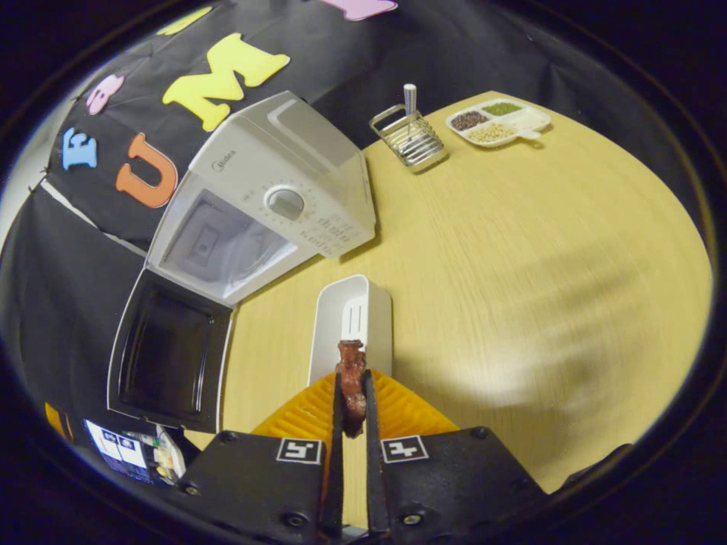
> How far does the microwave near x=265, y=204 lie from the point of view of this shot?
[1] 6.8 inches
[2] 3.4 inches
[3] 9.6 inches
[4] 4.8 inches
[3] 9.6 inches
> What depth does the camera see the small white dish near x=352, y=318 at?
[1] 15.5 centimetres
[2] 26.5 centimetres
[2] 26.5 centimetres
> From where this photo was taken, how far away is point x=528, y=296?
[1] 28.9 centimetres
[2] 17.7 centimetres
[2] 17.7 centimetres
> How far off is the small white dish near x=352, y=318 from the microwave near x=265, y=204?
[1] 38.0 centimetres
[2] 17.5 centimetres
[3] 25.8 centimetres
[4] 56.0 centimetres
[2] 17.5 centimetres
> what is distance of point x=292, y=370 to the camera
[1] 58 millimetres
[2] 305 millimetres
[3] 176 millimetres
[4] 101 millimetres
[2] 305 millimetres
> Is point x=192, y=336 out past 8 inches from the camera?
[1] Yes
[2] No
[1] Yes
